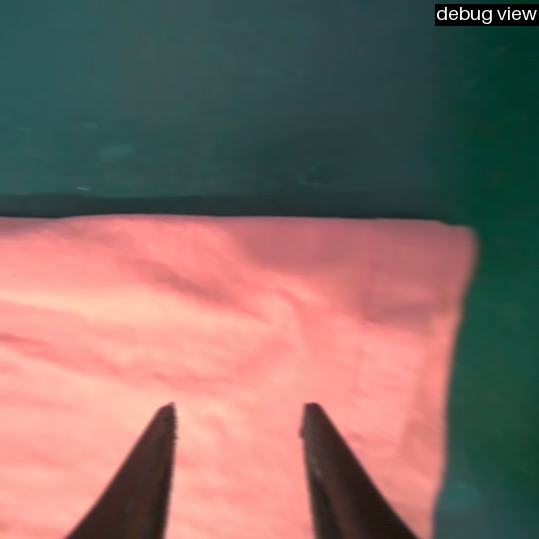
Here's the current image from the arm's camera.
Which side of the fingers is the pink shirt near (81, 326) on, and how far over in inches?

left: 2.6

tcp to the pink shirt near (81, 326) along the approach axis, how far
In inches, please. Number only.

1.8

